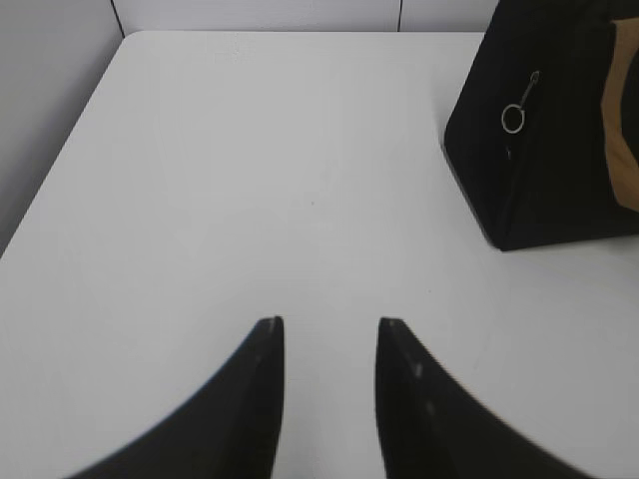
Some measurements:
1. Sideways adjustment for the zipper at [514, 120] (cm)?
right by 13.1 centimetres
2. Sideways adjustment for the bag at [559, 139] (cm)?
right by 15.1 centimetres
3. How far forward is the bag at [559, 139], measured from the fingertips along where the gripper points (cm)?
21.6 centimetres
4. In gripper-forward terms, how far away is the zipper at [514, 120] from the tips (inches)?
9.6 inches
